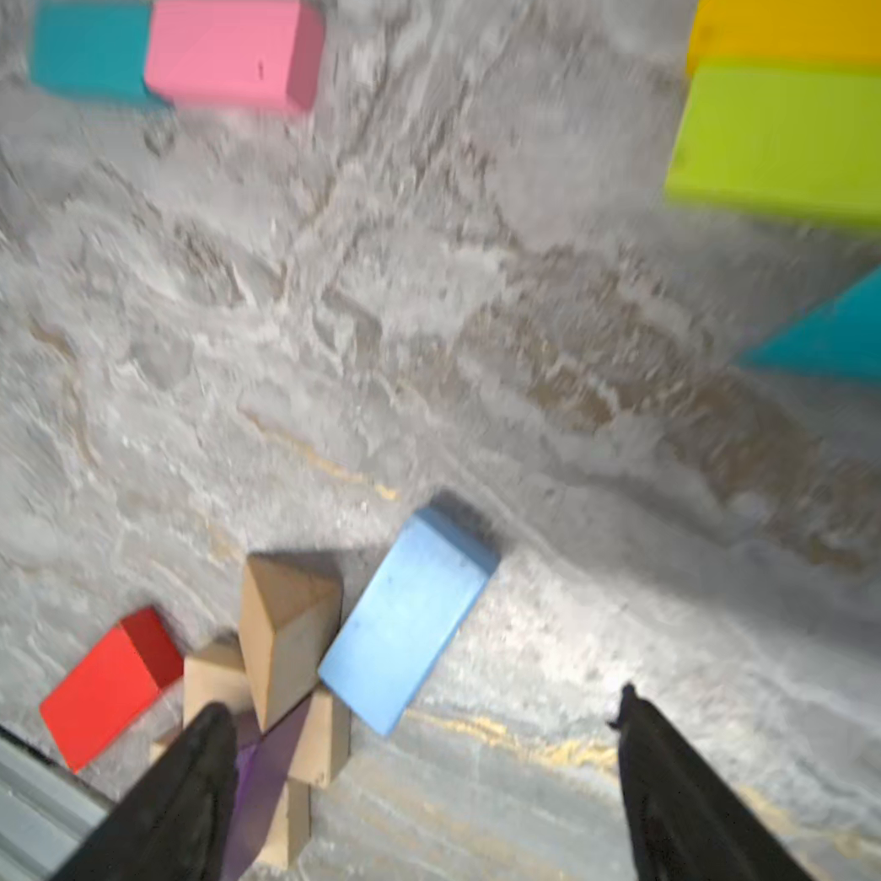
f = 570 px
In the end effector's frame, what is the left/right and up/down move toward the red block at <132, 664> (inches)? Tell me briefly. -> It's 4.4 inches to the left and 3.2 inches down.
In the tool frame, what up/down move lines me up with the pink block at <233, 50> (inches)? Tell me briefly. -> Move the gripper 4.1 inches up.
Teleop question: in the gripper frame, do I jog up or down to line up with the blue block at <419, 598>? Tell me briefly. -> Move the gripper down.
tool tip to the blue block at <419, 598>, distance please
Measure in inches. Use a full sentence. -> From the fingertips, the distance to the blue block at <419, 598> comes to 2.9 inches.
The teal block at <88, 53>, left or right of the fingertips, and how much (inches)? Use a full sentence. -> The lateral move that lines the hand up with the teal block at <88, 53> is 5.1 inches to the left.
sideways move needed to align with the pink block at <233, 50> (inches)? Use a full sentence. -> The arm's lateral step to align the jaws with the pink block at <233, 50> is 2.6 inches to the left.
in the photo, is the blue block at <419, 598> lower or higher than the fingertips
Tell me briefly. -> In the photo, the blue block at <419, 598> appears higher than the fingertips.
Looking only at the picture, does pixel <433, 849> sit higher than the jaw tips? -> No.
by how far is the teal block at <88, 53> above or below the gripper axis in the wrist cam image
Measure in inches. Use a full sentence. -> The gripper's vertical error to the teal block at <88, 53>, expressed in its own frame, is 4.1 inches up.
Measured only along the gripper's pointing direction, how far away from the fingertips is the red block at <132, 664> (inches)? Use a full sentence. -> The fingertips would come level with the red block at <132, 664> after a forward move of 3.3 inches.
